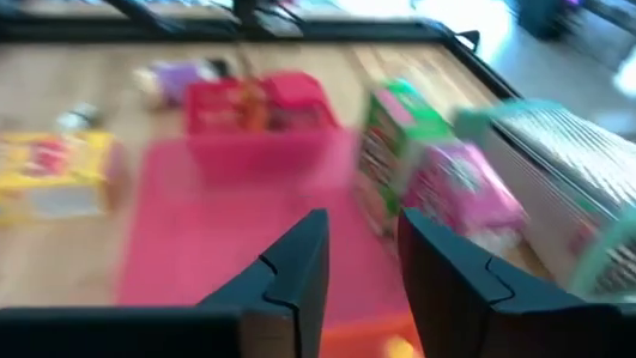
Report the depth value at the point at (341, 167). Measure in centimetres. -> 39.7 cm.
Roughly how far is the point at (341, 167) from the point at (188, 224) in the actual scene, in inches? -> 6.1 in.
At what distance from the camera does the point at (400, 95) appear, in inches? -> 12.2 in.
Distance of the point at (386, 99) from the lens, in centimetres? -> 30.8 cm.
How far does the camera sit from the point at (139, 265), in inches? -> 10.9 in.
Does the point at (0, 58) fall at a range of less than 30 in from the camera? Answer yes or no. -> Yes.
